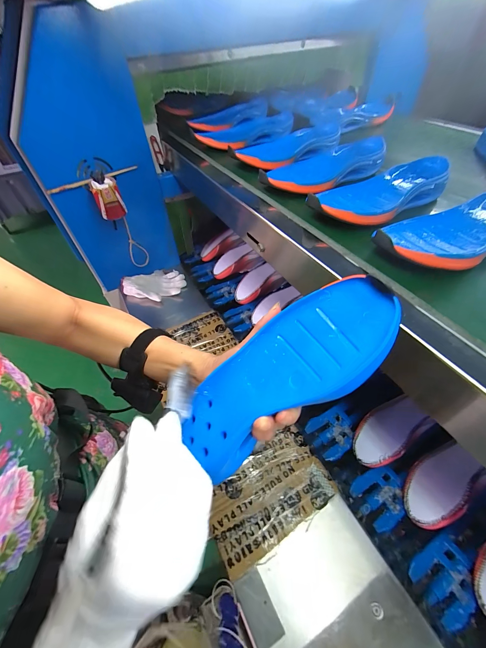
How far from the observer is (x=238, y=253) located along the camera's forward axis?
94.6cm

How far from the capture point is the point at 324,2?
796 mm

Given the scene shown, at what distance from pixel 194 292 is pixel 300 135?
0.54m

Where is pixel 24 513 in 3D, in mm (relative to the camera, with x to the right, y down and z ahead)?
(-147, 128, 178)

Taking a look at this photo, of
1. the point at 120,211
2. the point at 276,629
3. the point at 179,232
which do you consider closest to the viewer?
the point at 276,629

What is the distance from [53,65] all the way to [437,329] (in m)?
0.92

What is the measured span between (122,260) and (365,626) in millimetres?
1038

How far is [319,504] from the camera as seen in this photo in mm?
496

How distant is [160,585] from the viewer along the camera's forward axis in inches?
5.94

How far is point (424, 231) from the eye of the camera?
1.201ft

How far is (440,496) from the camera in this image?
491 millimetres

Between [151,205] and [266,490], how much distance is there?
34.64 inches

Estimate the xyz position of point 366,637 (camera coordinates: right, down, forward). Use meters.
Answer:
(0.185, 0.470, 0.396)

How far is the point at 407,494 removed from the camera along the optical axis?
1.696ft

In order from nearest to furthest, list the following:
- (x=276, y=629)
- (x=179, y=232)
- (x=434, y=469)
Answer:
1. (x=276, y=629)
2. (x=434, y=469)
3. (x=179, y=232)

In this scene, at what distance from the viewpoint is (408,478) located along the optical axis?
0.53 m

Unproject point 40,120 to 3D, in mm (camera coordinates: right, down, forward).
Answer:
(-520, -522, 679)

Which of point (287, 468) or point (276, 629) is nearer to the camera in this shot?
point (276, 629)

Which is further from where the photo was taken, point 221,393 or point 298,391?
point 221,393

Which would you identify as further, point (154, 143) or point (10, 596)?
point (154, 143)

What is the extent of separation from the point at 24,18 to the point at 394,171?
0.80 metres

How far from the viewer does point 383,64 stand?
0.84 metres

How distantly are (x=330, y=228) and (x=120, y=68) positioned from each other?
646 millimetres
